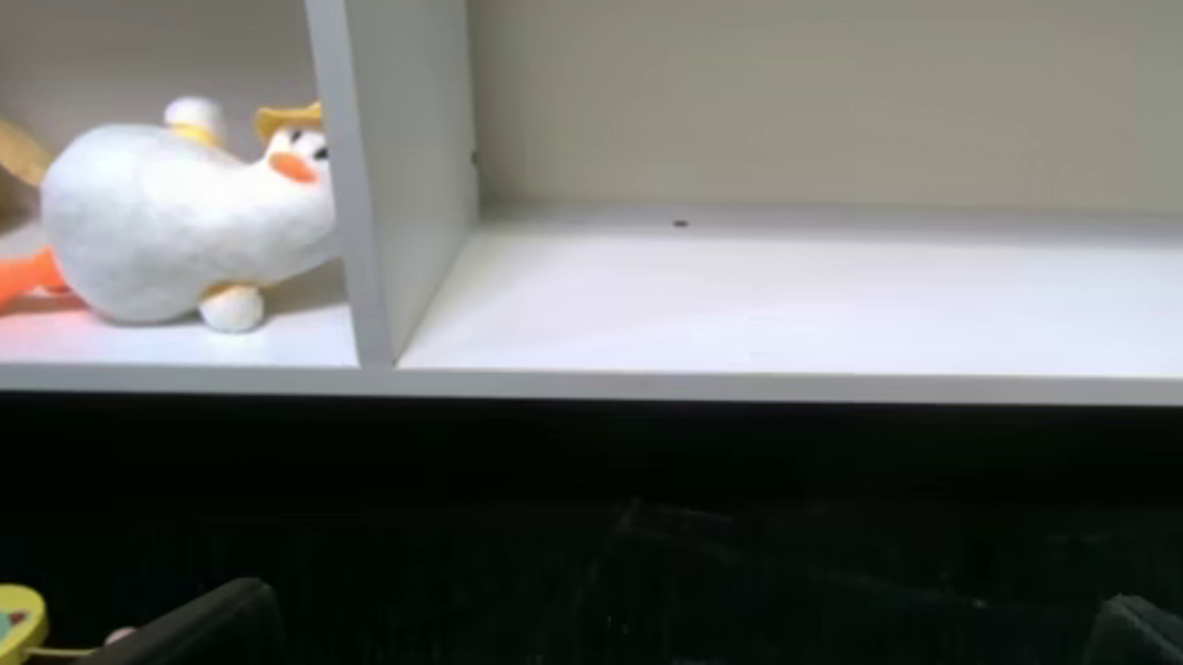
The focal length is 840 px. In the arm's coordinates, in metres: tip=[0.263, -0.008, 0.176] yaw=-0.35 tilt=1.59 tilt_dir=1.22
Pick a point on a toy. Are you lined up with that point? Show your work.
Toy: pixel (186, 224)
Spot straight below the gripper: below the image
Offset right in the image: about -0.197 m
Offset up in the image: about 0.228 m
Image right, in the arm's axes = (cos(yaw), sin(yaw)) = (cos(-0.35), sin(-0.35)) = (0.939, -0.343)
Image up, in the arm's axes = (-sin(yaw), cos(yaw)) = (0.343, 0.939)
Move = offset right * image right + offset up * image up = -0.197 * (0.939, -0.343) + 0.228 * (0.343, 0.939) = (-0.107, 0.282) m
New position = tip + move = (0.263, -0.008) + (-0.107, 0.282) = (0.156, 0.274) m
Distance to move = sqrt((-0.107)^2 + 0.282^2) = 0.302 m
Lined up (within 0.02 m)? 0.302 >= 0.02, so no
